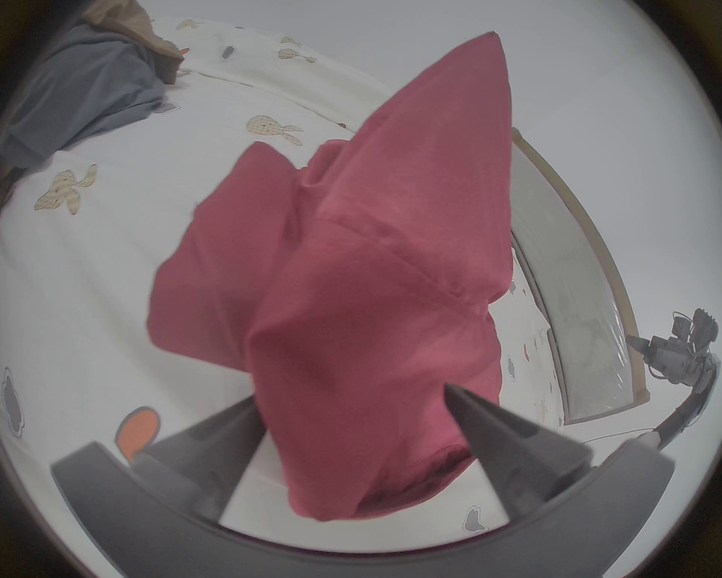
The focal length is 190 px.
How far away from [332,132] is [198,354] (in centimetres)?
36.2

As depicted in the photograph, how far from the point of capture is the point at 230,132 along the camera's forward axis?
0.162 m

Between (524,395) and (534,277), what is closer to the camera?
(524,395)

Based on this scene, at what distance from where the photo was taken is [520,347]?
1.174ft

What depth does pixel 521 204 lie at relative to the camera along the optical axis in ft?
2.474

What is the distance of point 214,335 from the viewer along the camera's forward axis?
0.304 ft

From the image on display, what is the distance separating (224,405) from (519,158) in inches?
53.30

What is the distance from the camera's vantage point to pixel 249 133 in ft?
0.581

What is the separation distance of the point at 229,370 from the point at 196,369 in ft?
0.063

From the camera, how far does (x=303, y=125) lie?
0.243m

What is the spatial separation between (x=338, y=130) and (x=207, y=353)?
0.388 metres

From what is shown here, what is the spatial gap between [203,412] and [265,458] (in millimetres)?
43

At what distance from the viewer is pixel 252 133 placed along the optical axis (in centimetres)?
17.9

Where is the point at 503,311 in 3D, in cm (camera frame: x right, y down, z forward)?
(31.1, 4.6, 36.5)

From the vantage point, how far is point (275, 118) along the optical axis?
215 mm

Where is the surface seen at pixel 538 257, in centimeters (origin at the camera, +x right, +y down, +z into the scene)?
(81.0, -14.6, 69.0)

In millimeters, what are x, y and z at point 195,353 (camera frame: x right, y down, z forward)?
(-92, 35, 86)

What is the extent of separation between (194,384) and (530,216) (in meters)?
1.177

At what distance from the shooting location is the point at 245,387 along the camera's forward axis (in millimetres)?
95
